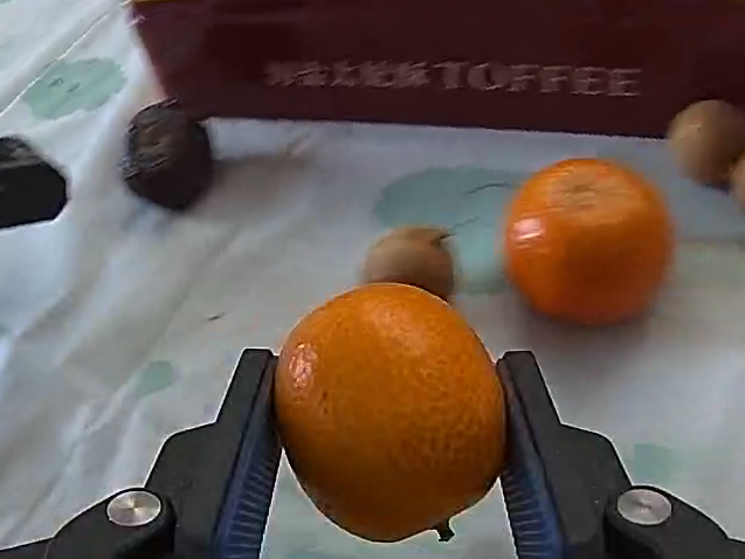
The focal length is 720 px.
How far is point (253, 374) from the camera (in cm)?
10.8
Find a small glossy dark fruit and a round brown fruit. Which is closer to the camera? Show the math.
Small glossy dark fruit: pixel (166, 166), depth: about 22.2 cm
Round brown fruit: pixel (712, 135), depth: about 18.3 cm
Compare the depths: 18.3 < 22.2
Answer: round brown fruit
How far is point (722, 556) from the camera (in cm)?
6.6
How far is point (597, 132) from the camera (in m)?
0.216
